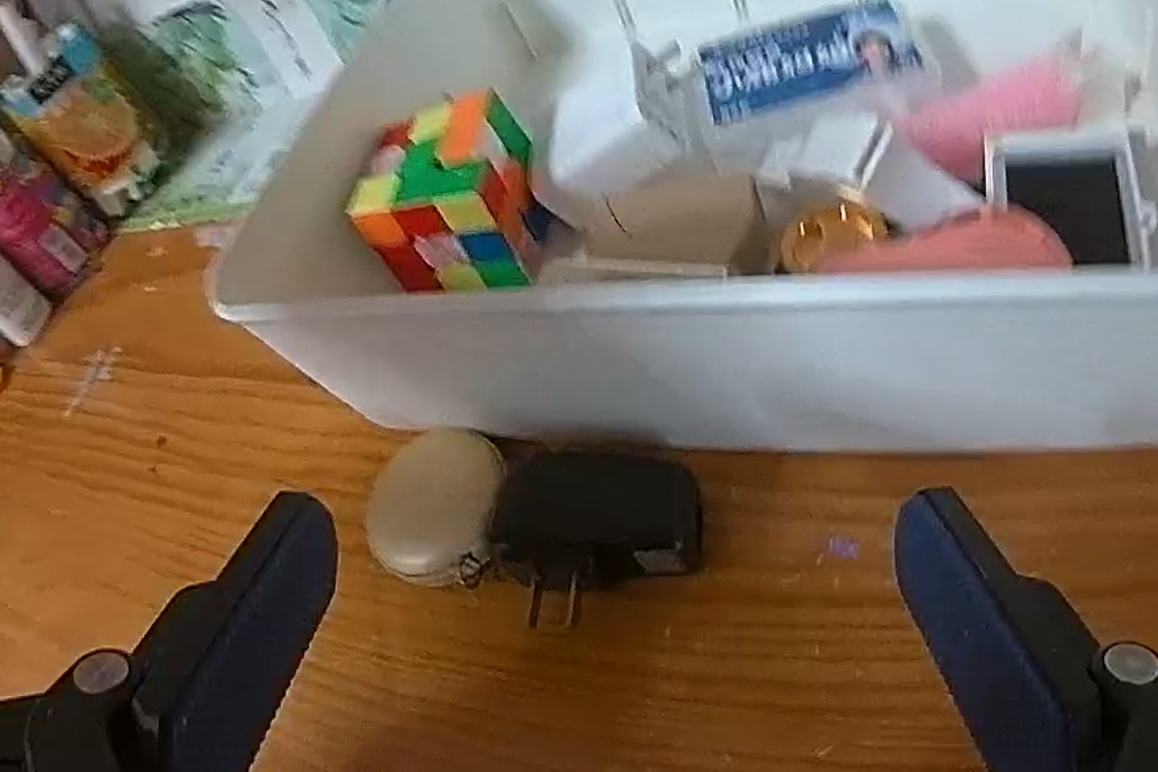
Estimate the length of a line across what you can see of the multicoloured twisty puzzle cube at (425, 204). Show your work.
Actual size: about 7.0 cm
Opposite edges: (350, 221), (530, 181)
Size in pixels = sqrt((530 - 350)^2 + (221 - 181)^2) = 184 px
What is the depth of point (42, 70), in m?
0.435
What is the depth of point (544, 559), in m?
0.220
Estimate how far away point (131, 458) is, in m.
0.348
